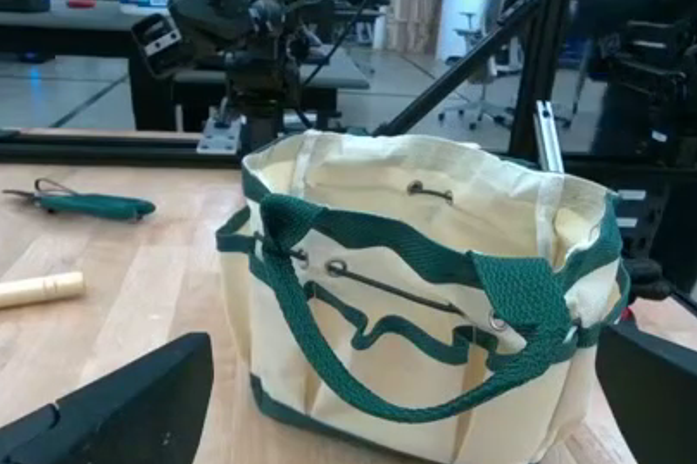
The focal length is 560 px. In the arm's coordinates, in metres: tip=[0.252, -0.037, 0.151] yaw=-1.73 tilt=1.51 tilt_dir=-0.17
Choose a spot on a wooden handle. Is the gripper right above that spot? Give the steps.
Wooden handle: pixel (59, 287)
Where the gripper would land: below the image
Offset right in the image ≈ -0.219 m
Offset up in the image ≈ 0.278 m
Image right, in the arm's axes = (cos(yaw), sin(yaw)) = (cos(-1.73), sin(-1.73)) = (-0.159, -0.987)
Image up, in the arm's axes = (-sin(yaw), cos(yaw)) = (0.987, -0.159)
Move = offset right · image right + offset up · image up = -0.219 · (-0.159, -0.987) + 0.278 · (0.987, -0.159) = (0.309, 0.172) m
New position = tip + move = (0.252, -0.037) + (0.309, 0.172) = (0.561, 0.135) m
Distance to move = √(0.309² + 0.172²) = 0.354 m
Lined up (within 0.02 m)? 0.354 ≥ 0.02, so no
